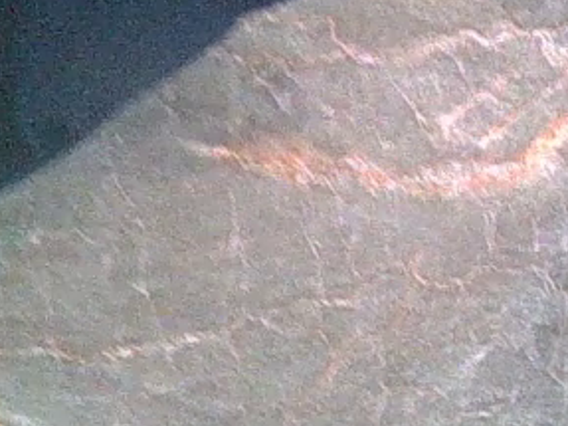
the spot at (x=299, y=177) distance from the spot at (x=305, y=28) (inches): 1.5
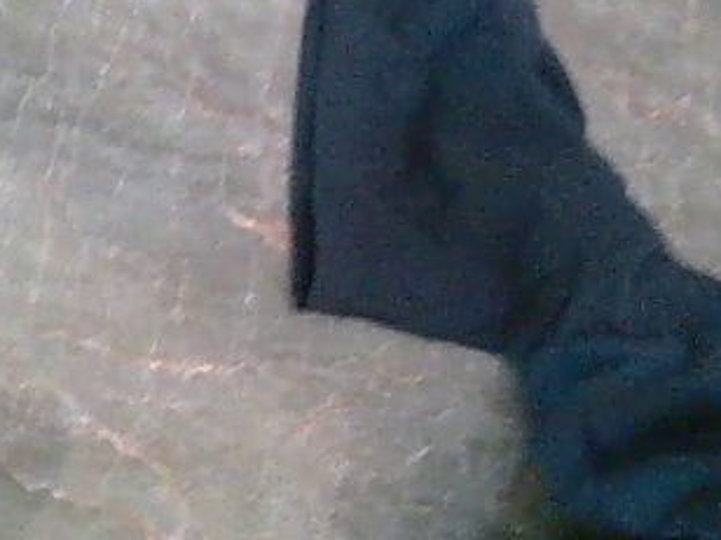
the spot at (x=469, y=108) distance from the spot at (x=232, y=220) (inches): 3.8
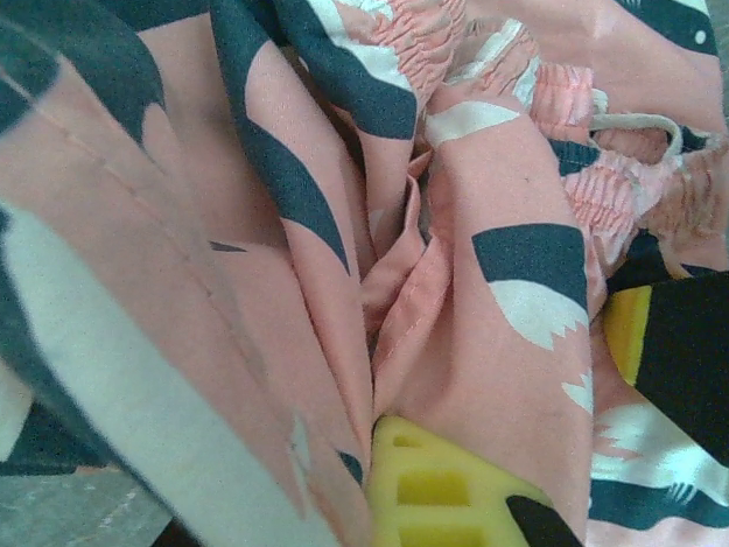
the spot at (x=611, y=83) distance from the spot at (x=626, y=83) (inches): 0.2
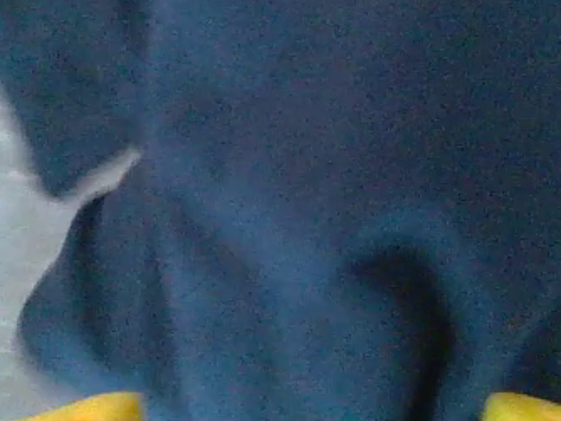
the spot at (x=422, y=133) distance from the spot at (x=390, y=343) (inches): 1.3
